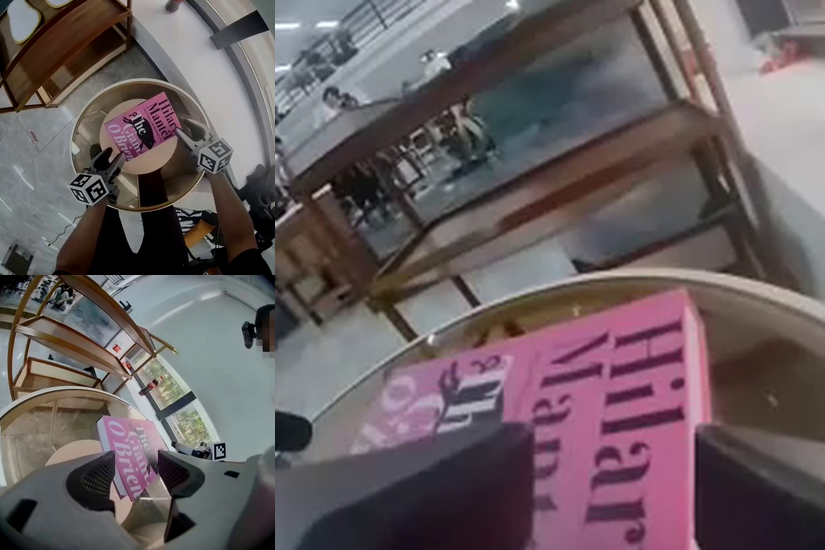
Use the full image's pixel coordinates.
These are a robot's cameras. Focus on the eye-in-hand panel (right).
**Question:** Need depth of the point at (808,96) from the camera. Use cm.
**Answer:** about 53.4 cm

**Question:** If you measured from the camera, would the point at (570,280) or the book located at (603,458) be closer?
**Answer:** the book located at (603,458)

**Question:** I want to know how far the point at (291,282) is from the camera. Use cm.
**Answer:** about 261.4 cm

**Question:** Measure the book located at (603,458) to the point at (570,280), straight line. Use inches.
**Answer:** about 7.9 in

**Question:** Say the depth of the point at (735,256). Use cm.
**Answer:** about 84.1 cm

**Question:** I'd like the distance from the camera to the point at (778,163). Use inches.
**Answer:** about 16.9 in

